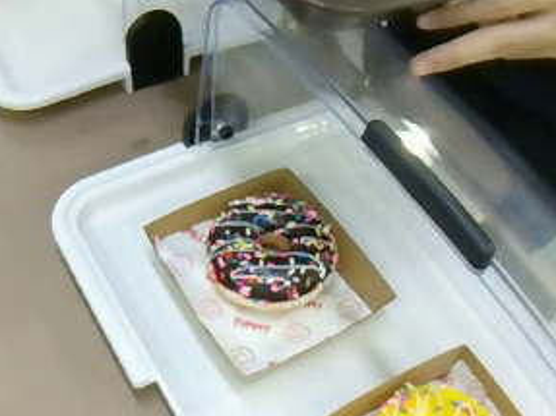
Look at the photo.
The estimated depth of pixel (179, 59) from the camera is 0.646 metres.
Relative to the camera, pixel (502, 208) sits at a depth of 0.348 metres.
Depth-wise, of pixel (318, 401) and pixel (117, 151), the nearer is pixel (318, 401).
